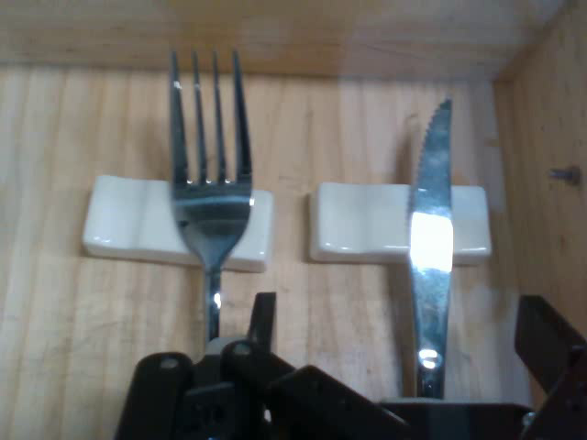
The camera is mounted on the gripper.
Of the knife at (431,239) and the point at (410,77), the lower depth value goes to the knife at (431,239).
The camera sees the fork at (211,183) at a depth of 22.4 centimeters.
The camera sees the point at (186,271) at a depth of 23.6 centimeters.
The vector from the fork at (211,183) to the knife at (431,239) has a length of 9.3 centimeters.
The point at (512,231) sits 25.0 centimeters from the camera.
When the point at (275,71) and the point at (251,19) are compared by distance to the camera, the closer is the point at (251,19).
